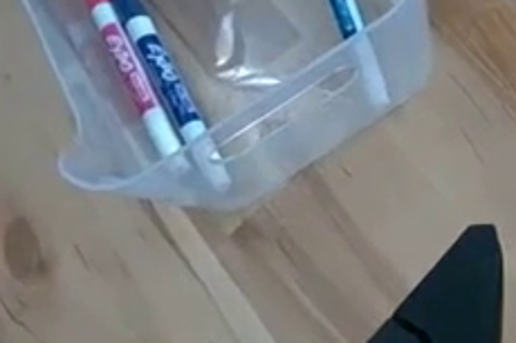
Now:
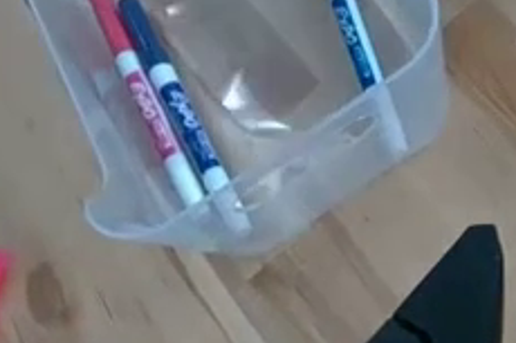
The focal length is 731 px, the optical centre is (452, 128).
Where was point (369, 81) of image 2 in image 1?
[350, 34]
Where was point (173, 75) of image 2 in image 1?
[151, 27]
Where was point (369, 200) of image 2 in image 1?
[350, 155]
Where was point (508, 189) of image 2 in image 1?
[492, 144]
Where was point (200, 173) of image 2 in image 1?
[179, 127]
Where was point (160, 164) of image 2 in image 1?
[138, 118]
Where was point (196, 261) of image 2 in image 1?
[174, 214]
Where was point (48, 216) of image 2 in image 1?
[24, 170]
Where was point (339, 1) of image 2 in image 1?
out of view
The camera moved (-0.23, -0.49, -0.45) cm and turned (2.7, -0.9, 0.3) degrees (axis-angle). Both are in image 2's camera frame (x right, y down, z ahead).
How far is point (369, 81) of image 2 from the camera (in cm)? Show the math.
In image 1: (350, 34)
Lens distortion: small
Corrected for the turn = (350, 34) rotated by (-2.7, 0.9, -0.3) degrees = (362, 69)
Shift in y = 69 - 81 = -12 px
Pixels from centre = 69 - 128 = -59 px
Depth = (focal length * move down - pixels from centre * move ahead) / shift = (731 * (-0.49) - (-59) * (-0.45)) / (-12) = (-358.19 - 26.55) / (-12) = -384.74 / (-12) = 32.1 cm
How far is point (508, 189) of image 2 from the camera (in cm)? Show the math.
In image 1: (492, 144)
Lens distortion: small
Corrected for the turn = (492, 144) rotated by (-2.7, 0.9, -0.3) degrees = (504, 178)
Shift in y = 178 - 189 = -11 px
Pixels from centre = 178 - 128 = 50 px
Depth = (focal length * move down - pixels from centre * move ahead) / shift = (731 * (-0.49) - 50 * (-0.45)) / (-11) = (-358.19 - (-22.5)) / (-11) = -335.69 / (-11) = 30.5 cm
